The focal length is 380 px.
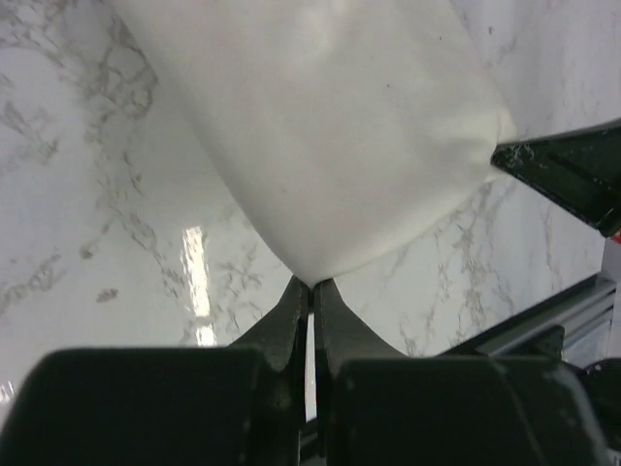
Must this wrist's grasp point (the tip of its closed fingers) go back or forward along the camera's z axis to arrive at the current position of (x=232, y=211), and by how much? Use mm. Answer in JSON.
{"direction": "forward", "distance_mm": 88}

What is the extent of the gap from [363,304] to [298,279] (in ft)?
0.619

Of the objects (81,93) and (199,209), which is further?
(199,209)

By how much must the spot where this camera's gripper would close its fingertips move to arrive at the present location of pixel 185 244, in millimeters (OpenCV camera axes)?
(-75, -13, 75)

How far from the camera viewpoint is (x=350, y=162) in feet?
0.645

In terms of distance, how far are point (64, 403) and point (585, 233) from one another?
66.0 centimetres

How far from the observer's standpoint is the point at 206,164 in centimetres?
22.3

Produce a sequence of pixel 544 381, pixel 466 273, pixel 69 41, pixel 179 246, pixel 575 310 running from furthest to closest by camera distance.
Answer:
pixel 575 310
pixel 466 273
pixel 179 246
pixel 69 41
pixel 544 381

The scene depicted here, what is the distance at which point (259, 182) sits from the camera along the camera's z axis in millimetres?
177

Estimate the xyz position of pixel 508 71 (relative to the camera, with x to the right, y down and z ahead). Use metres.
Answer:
(0.193, -0.163, 0.377)

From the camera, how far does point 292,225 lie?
0.569 ft

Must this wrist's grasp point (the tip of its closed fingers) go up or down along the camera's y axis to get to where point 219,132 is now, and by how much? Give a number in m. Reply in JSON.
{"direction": "up", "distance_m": 0.066}

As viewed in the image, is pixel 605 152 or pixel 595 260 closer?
pixel 605 152

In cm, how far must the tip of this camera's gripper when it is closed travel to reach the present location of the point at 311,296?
3.1

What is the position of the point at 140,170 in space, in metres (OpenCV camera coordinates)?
(-0.095, -0.035, 0.204)

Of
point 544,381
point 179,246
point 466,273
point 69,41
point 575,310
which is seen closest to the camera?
point 544,381

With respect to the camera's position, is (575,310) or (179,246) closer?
(179,246)

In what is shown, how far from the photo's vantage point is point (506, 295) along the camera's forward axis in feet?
1.460

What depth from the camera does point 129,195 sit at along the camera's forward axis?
0.665ft

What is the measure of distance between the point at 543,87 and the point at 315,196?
0.375 metres

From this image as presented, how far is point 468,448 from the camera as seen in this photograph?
2.9 cm

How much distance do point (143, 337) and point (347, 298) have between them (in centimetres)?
15.2

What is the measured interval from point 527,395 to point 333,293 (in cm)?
8.9

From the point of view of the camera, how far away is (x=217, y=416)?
0.100ft

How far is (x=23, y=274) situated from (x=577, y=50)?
57.6 cm

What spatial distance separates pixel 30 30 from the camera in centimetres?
16.9

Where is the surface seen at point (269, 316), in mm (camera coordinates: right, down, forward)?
(-12, 21, 100)
